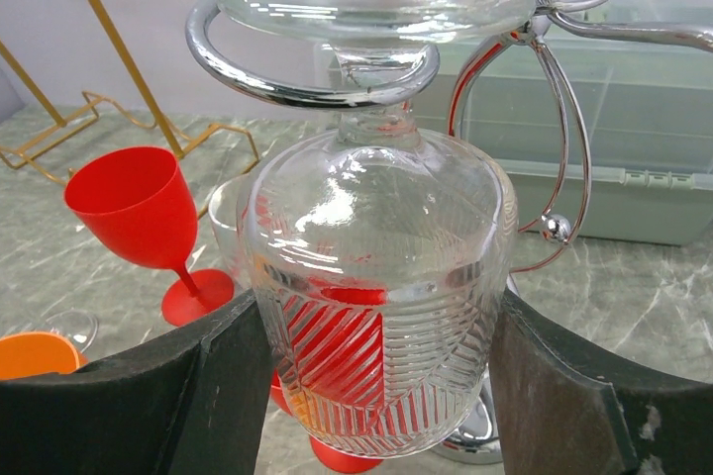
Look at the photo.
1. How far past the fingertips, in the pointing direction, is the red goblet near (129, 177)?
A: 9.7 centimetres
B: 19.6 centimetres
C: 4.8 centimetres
B: 19.6 centimetres
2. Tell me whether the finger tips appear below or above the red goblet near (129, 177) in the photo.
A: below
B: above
A: below
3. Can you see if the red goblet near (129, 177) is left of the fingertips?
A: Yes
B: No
A: Yes
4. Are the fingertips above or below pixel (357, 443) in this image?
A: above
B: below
A: above
